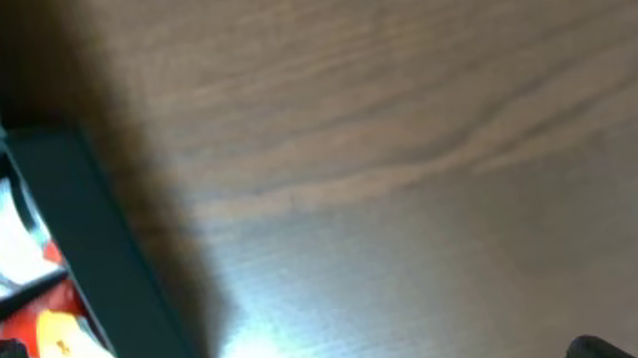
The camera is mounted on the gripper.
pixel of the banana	no banana visible
